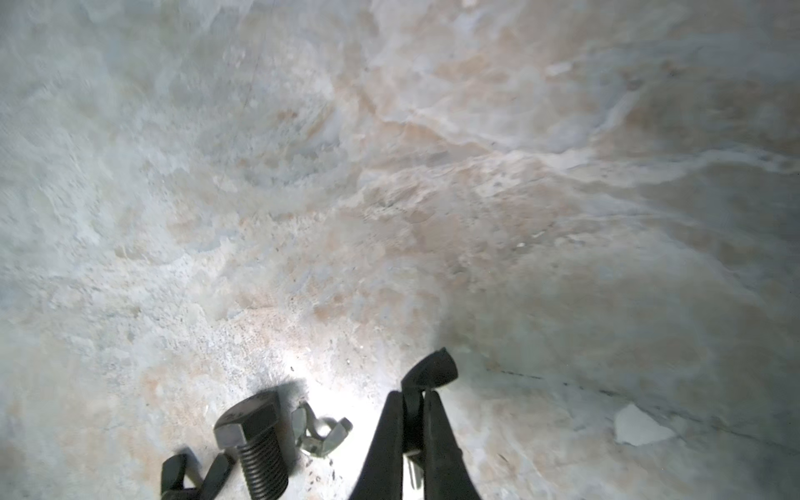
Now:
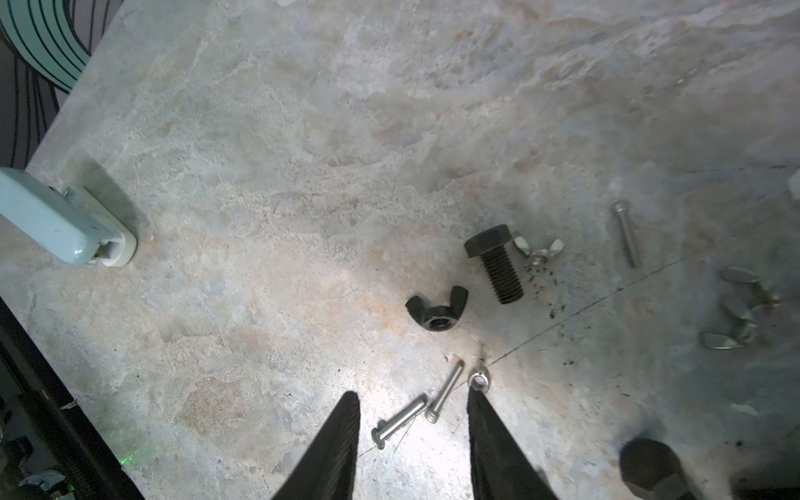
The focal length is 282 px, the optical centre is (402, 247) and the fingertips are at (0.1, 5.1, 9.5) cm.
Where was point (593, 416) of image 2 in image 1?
out of view
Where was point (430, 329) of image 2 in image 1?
out of view
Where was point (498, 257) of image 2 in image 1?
[262, 443]
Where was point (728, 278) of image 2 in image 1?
out of view
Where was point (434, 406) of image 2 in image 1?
out of view
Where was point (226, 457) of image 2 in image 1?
out of view
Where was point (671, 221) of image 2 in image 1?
[473, 432]
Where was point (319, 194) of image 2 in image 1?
[100, 290]
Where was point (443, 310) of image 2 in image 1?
[187, 495]
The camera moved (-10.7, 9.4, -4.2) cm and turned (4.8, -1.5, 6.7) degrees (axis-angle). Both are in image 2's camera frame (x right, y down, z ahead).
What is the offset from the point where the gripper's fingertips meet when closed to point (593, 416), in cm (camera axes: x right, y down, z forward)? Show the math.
Same point in image 1: out of view, so can't triangulate
Estimated depth: about 15.3 cm
Right of the camera: about 10.4 cm
Down from the camera: about 8.6 cm
Offset = (right, down, depth) - fingertips = (10.4, 8.6, 15.3) - (0.1, 5.1, 9.5) = (10.3, 3.5, 5.8) cm
Between the fingers? no
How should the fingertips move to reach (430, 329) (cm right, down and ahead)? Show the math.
Same point in image 1: out of view, so can't triangulate
Estimated depth: about 17.0 cm
Right of the camera: about 1.7 cm
Down from the camera: about 4.6 cm
Offset = (right, down, depth) - fingertips = (1.7, 4.6, 17.0) - (0.1, 5.1, 9.5) = (1.6, -0.5, 7.5) cm
Between the fingers? no
